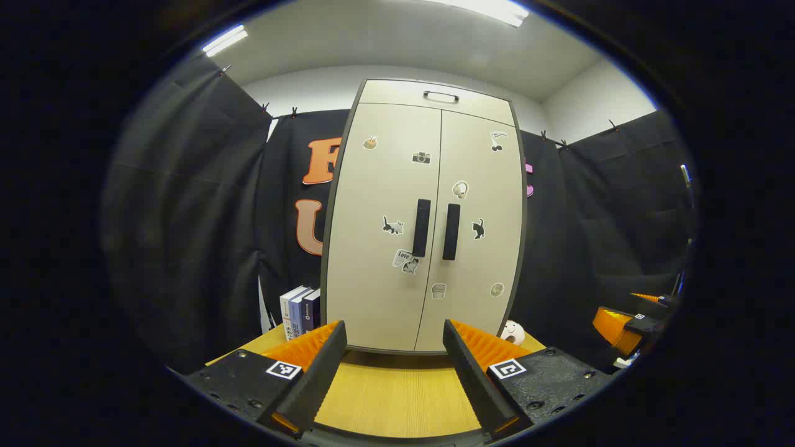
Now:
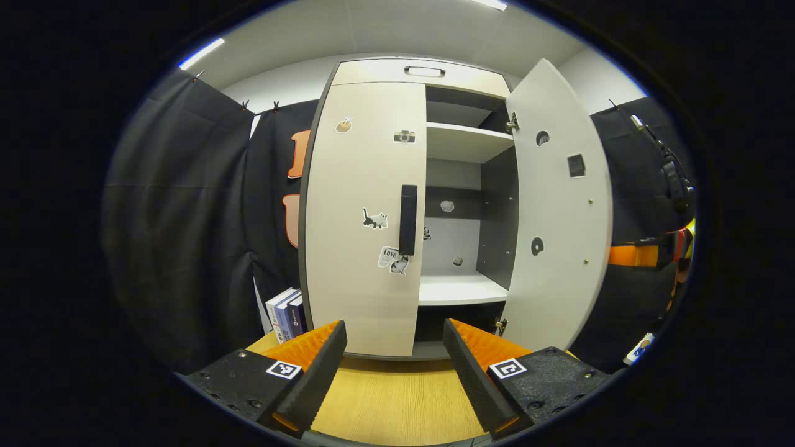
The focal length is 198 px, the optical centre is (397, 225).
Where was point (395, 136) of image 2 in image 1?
[413, 157]
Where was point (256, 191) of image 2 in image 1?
[269, 193]
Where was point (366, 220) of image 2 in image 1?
[386, 226]
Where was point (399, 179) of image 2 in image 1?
[416, 194]
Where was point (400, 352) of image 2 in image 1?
[404, 347]
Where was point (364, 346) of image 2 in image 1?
[372, 339]
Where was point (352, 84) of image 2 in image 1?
[377, 104]
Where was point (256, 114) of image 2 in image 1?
[274, 118]
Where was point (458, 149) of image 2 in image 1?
hidden
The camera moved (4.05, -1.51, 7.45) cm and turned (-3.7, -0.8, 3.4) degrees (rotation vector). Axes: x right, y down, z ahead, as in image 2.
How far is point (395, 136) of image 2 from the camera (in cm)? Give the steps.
Same point in image 1: (413, 157)
Lens distortion: too large to triangulate
Estimated depth ≈ 38.6 cm
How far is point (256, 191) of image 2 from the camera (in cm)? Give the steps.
Same point in image 1: (269, 193)
Lens distortion: too large to triangulate
Estimated depth ≈ 84.7 cm
